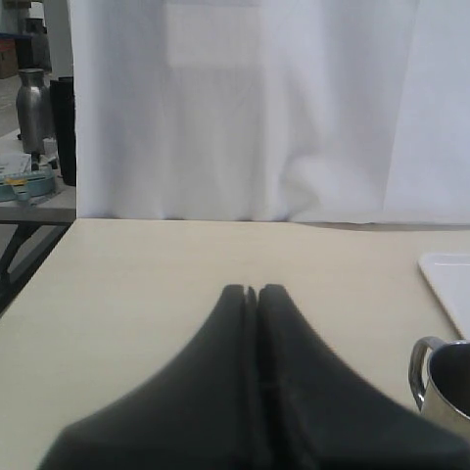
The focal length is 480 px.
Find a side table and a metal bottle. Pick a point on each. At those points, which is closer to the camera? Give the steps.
Side table: at (18, 201), depth ~ 81.7 cm
Metal bottle: at (33, 95), depth ~ 102.3 cm
Comparison: 81.7 < 102.3
Answer: side table
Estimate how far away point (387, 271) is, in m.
0.605
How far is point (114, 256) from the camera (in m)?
0.628
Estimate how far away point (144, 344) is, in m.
0.471
